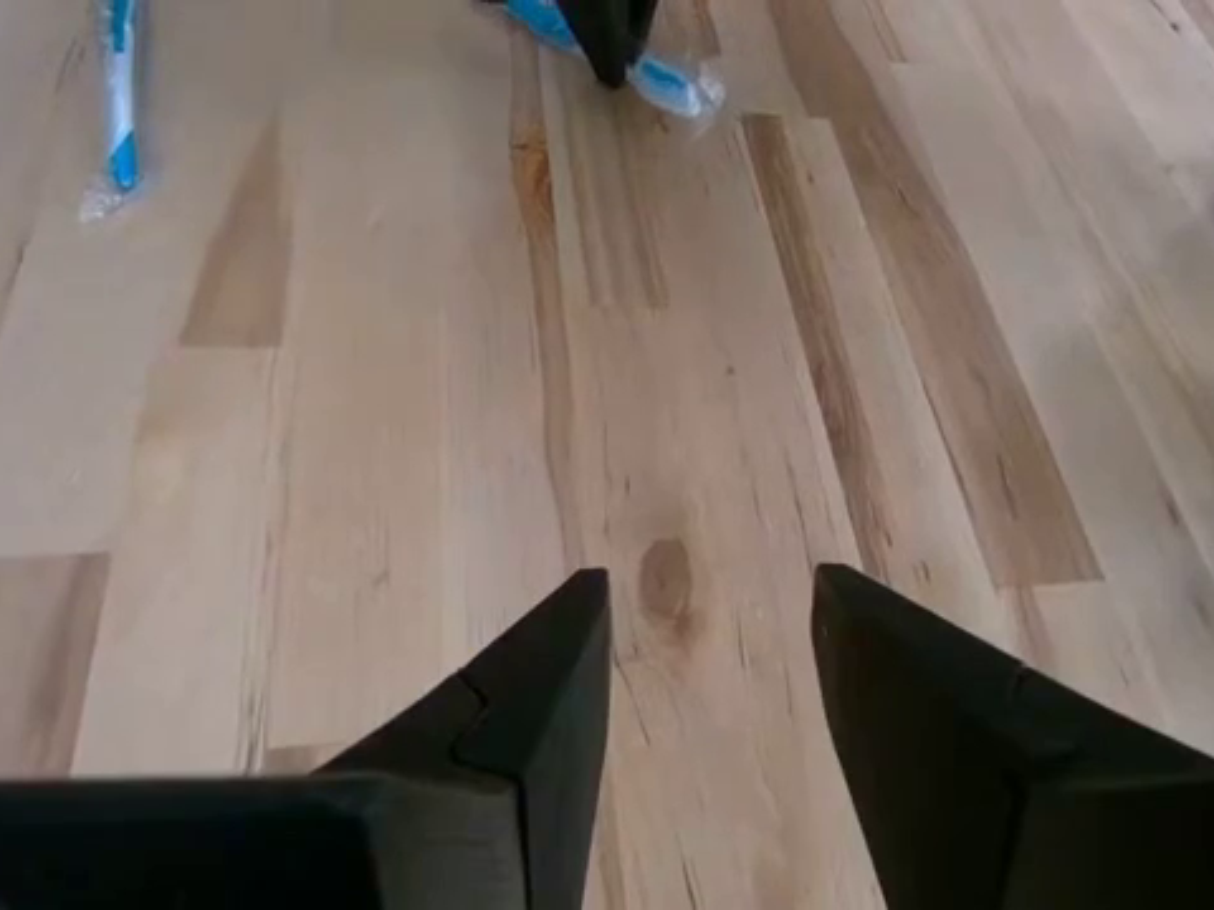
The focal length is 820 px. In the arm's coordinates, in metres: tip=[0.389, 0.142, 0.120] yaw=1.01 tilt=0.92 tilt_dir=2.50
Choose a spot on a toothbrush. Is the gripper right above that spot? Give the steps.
Toothbrush: pixel (120, 46)
Spot straight below the gripper: (632, 780)
Offset right in the image ≈ -0.204 m
Offset up in the image ≈ 0.253 m
Image right, in the arm's axes = (cos(yaw), sin(yaw)) = (cos(1.01), sin(1.01)) = (0.532, 0.847)
Image up, in the arm's axes = (-sin(yaw), cos(yaw)) = (-0.847, 0.532)
Move = offset right × image right + offset up × image up = -0.204 × (0.532, 0.847) + 0.253 × (-0.847, 0.532) = (-0.323, -0.038) m
New position = tip + move = (0.389, 0.142) + (-0.323, -0.038) = (0.066, 0.104) m
Length of the move = √((-0.323)² + (-0.038)²) = 0.325 m
Lined up (within 0.02 m)? 0.325 ≥ 0.02, so no
